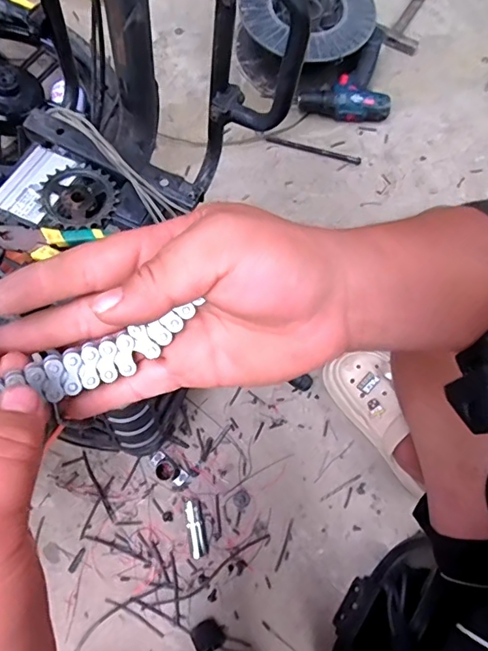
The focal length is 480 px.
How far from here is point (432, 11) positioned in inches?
48.30

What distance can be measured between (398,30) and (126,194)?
951 mm

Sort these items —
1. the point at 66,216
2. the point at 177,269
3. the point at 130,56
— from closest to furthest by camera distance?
1. the point at 177,269
2. the point at 130,56
3. the point at 66,216

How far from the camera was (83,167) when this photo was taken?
22.53 inches

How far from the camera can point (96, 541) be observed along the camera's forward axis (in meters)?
0.72

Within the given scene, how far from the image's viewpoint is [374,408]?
73.3cm

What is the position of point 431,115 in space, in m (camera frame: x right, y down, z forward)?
(0.418, -0.468, 1.065)

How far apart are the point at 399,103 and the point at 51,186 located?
2.790ft

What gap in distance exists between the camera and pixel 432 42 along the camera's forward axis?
116.9 centimetres

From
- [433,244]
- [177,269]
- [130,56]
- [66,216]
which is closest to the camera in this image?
[177,269]

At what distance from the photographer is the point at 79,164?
1.887ft

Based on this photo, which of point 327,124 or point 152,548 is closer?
point 152,548

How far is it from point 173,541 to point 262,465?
0.18 m

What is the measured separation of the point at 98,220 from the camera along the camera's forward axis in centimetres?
54.9

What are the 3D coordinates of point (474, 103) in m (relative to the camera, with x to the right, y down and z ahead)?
(0.532, -0.513, 1.102)

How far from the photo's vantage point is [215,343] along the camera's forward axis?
0.23 m

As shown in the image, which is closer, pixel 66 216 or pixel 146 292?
pixel 146 292

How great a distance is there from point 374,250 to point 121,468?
2.123ft

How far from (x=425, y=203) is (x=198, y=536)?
2.572 feet

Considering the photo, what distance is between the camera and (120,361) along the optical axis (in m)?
0.23

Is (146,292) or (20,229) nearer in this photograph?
(146,292)

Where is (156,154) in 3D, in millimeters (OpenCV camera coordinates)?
(-178, -346, 969)

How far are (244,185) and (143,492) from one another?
607mm
